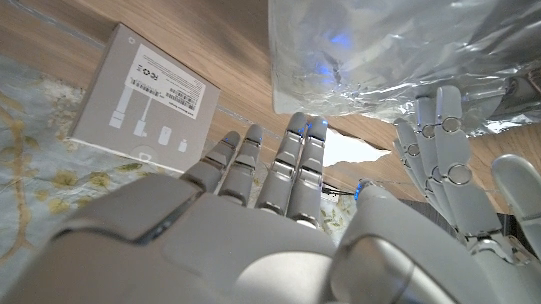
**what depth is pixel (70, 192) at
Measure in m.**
I'd say 0.422 m.

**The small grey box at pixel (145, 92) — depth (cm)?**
21.9 cm, roughly.

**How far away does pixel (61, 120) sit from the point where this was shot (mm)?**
431 mm.

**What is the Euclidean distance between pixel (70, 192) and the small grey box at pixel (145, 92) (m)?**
Approximately 0.336 m.

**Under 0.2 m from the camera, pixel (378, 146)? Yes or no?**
no

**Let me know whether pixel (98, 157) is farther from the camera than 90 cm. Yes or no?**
no

